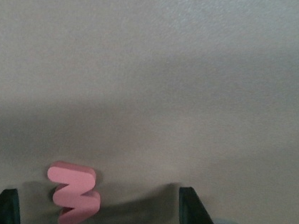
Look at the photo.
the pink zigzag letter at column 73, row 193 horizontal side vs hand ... Left.
